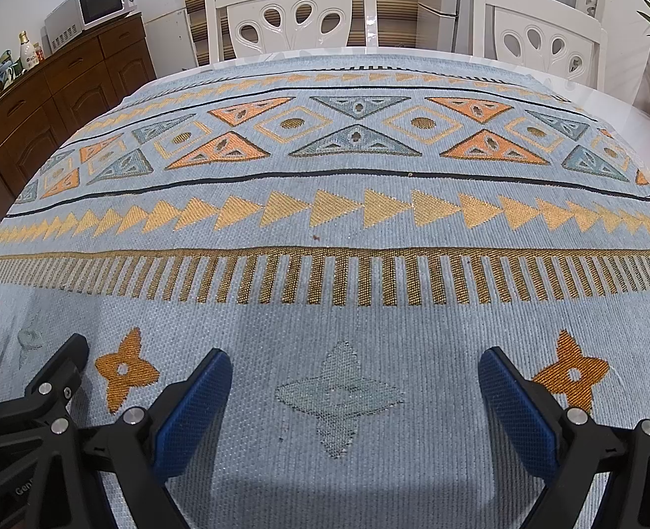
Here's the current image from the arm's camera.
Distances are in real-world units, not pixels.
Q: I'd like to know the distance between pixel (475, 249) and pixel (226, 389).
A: 12.6 cm
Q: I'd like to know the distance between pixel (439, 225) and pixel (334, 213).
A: 5.4 cm
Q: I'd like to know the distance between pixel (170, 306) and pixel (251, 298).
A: 4.2 cm
